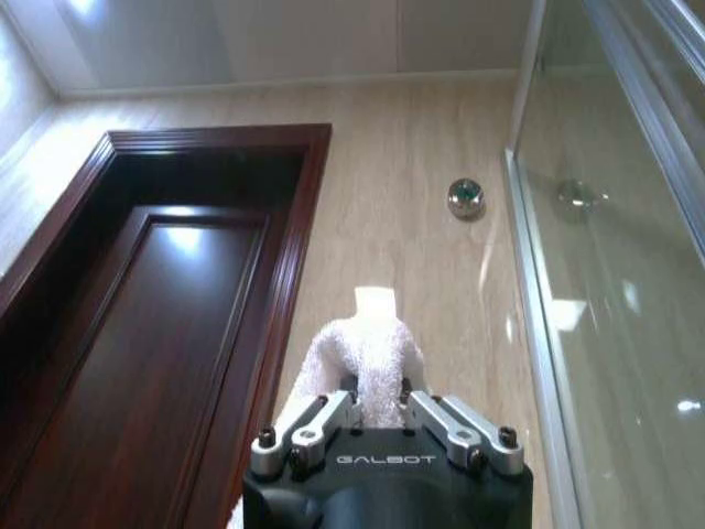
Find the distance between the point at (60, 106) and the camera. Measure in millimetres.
1458 millimetres

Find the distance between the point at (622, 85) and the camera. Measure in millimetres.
460 millimetres

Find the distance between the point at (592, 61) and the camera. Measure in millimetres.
586 millimetres

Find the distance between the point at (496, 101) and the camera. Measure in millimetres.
1123 millimetres

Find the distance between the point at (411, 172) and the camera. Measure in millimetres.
1012 millimetres

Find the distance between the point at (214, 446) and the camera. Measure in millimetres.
794 millimetres

